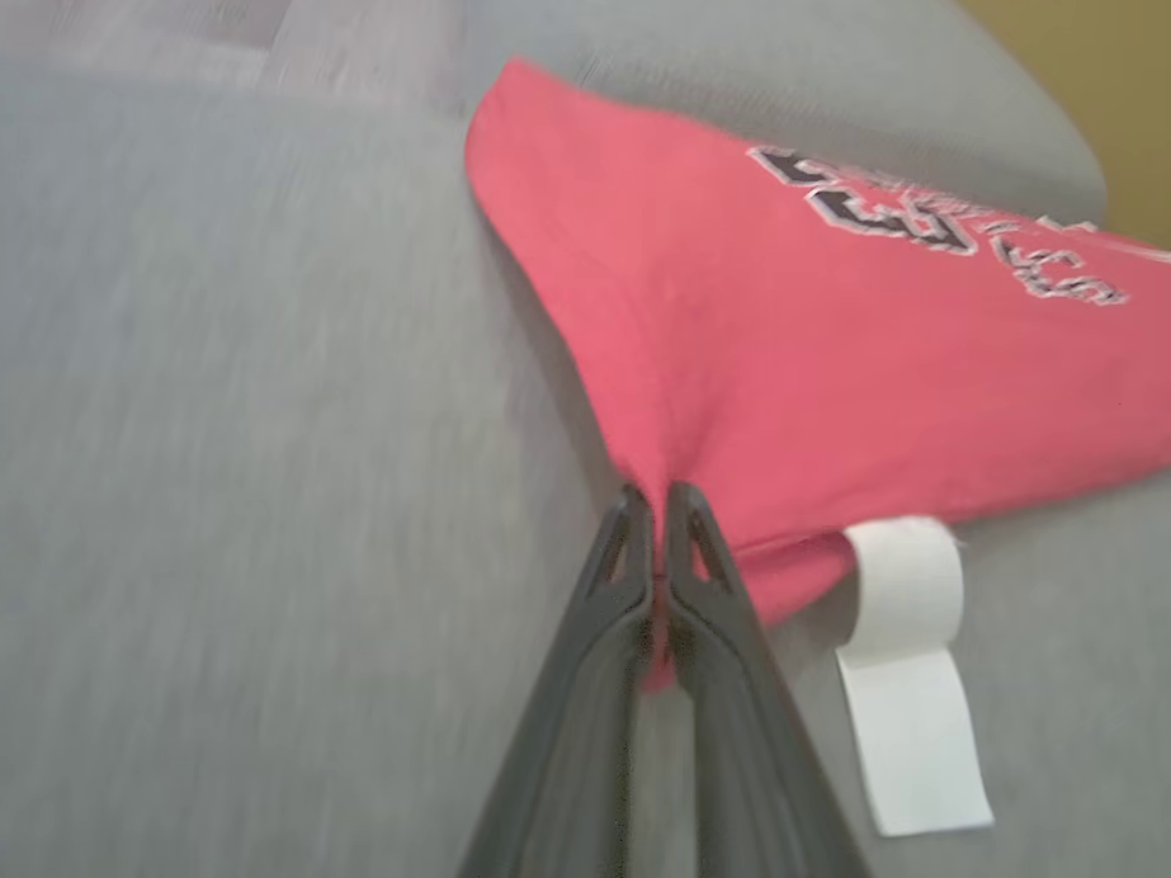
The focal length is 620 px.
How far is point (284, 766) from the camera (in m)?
0.09
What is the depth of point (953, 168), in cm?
50.9
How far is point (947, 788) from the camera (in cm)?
11.8
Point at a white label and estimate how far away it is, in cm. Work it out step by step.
Position in the image: (909, 675)
Edge pixels: (888, 522), (926, 832)
Size in the image = √((926 - 888)² + (832 - 522)²) = 312 px
Real size ≈ 5.9 cm
Distance from the camera = focal length · real size / size in the image = 620 · 5.9 / 312 = 11.7 cm
